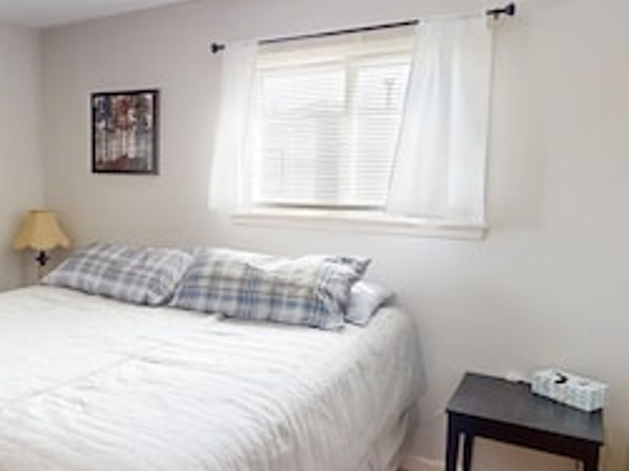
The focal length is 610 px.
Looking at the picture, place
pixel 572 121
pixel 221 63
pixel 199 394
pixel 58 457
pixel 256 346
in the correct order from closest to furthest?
pixel 58 457 → pixel 199 394 → pixel 256 346 → pixel 572 121 → pixel 221 63

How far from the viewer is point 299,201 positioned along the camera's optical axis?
311cm

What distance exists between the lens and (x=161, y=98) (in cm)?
333

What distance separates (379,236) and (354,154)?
0.40m

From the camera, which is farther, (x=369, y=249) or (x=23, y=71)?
(x=23, y=71)

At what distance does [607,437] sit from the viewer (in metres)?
2.72

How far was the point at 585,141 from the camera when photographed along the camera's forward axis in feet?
8.65

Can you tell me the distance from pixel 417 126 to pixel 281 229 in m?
0.81

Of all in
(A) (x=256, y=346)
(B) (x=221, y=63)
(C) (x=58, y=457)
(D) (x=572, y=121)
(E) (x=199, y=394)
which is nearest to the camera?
(C) (x=58, y=457)

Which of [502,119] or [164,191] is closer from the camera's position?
[502,119]

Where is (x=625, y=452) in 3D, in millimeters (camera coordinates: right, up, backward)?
(1117, -821, -2705)

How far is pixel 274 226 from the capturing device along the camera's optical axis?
3.14 meters

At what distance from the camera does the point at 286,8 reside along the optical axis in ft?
9.95

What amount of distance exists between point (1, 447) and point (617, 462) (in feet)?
7.72

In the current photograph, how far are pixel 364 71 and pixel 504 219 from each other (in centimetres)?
89

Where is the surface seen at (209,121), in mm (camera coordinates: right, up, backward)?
(-589, 616, -3257)

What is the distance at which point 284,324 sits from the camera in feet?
8.33

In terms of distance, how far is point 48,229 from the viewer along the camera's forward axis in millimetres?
3480

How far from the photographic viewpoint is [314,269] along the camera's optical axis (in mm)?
2683

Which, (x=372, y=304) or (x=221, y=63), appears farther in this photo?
(x=221, y=63)

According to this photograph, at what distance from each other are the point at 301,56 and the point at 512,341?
157cm

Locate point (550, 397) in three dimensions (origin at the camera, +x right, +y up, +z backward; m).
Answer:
(0.82, -0.60, -2.57)

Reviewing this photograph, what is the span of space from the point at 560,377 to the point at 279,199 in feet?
4.60
